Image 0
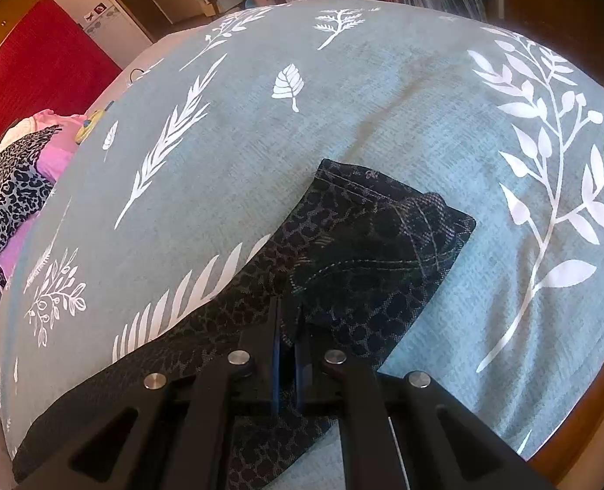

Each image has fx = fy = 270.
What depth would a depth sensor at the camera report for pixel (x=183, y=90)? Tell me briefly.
Looks like 37.1 cm.
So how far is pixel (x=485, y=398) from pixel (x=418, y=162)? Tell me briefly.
Roughly 15.9 cm.
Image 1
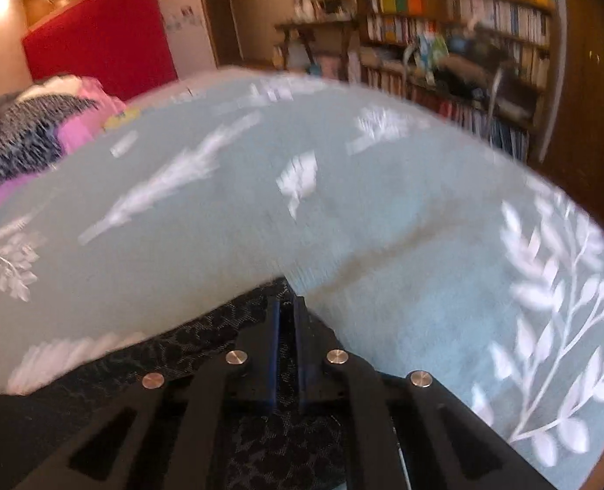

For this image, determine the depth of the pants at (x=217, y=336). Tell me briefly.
Looks like 15.0 cm.
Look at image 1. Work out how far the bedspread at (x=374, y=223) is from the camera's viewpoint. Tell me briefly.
Somewhere near 22.8 cm.
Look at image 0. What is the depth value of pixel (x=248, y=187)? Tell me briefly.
The camera is 23.7 cm from pixel (x=248, y=187).
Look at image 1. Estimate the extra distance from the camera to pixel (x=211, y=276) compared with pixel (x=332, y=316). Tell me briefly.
I'd say 4.9 cm.
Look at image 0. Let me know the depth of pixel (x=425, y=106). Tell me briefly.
Close to 19.0 cm.
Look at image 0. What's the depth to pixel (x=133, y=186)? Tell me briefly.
Its depth is about 31.8 cm.
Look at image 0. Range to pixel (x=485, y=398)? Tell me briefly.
Approximately 10.6 cm.
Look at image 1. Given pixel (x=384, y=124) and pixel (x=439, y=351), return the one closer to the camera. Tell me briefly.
Closer: pixel (x=439, y=351)
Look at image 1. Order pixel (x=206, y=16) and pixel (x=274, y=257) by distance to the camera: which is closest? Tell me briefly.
That's pixel (x=274, y=257).
